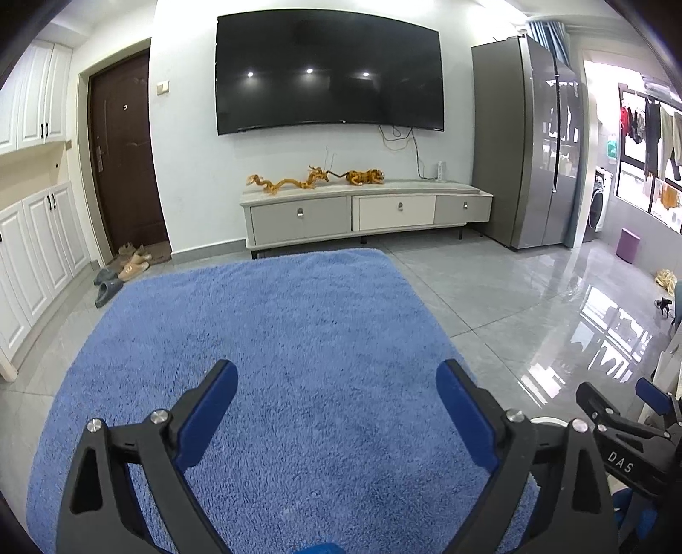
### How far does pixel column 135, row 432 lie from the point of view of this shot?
2.1in

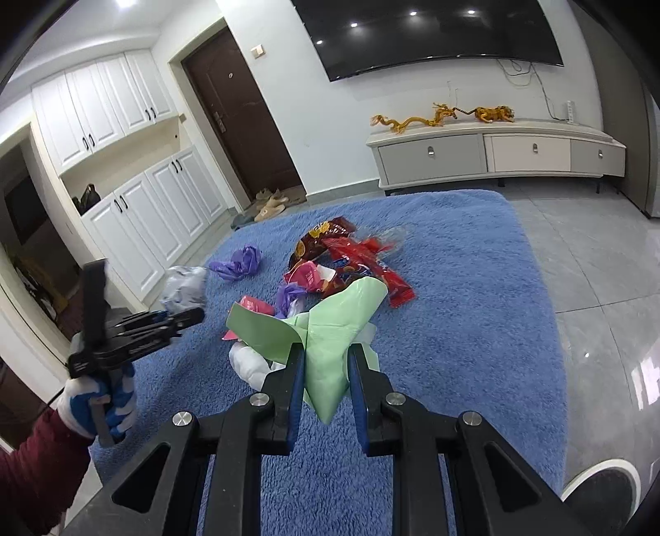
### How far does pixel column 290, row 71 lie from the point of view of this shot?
45.7in

